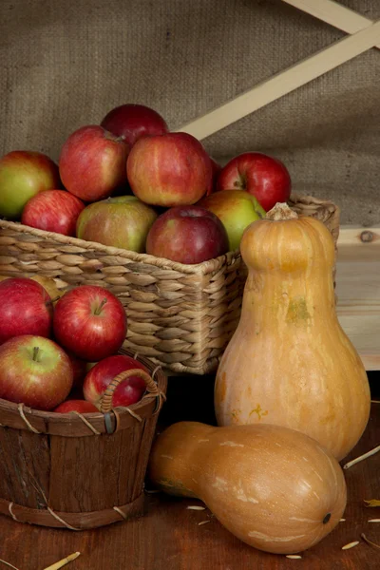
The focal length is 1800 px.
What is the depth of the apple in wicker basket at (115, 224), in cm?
172.1
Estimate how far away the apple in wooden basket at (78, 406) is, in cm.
156.4
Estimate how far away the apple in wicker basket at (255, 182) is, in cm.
183.3
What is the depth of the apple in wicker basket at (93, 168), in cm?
176.7
